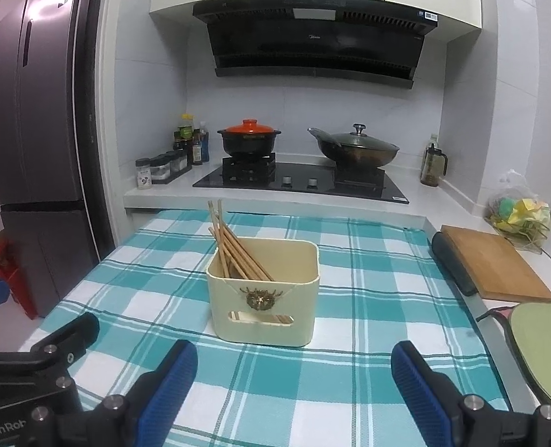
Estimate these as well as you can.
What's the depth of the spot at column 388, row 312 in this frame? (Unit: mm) 486 millimeters
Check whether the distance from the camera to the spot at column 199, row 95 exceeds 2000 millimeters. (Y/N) N
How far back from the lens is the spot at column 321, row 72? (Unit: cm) 115.7 centimeters
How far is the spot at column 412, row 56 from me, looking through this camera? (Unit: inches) 37.6 inches
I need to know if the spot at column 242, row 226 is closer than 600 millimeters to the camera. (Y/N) N
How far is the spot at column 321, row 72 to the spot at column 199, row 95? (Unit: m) 0.605 meters
